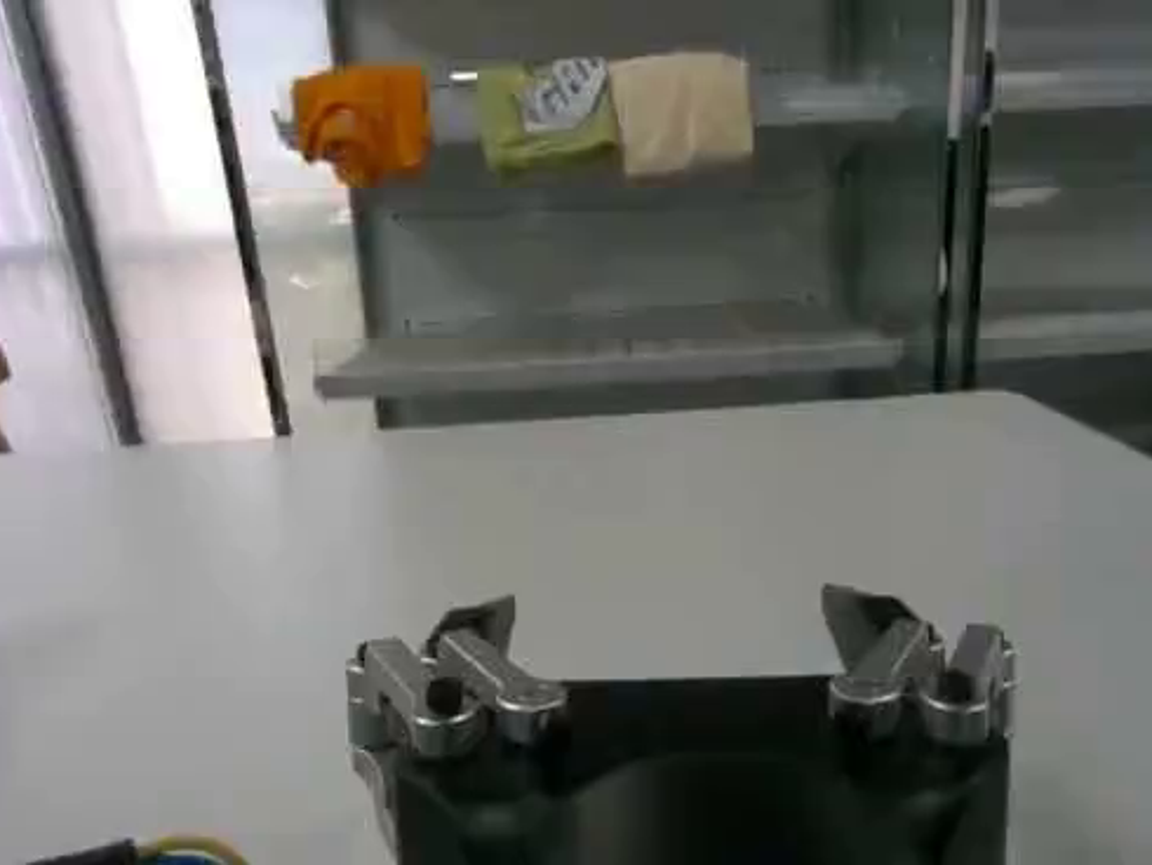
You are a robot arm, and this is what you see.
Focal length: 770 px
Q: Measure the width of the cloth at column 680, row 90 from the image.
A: About 18.6 centimetres.
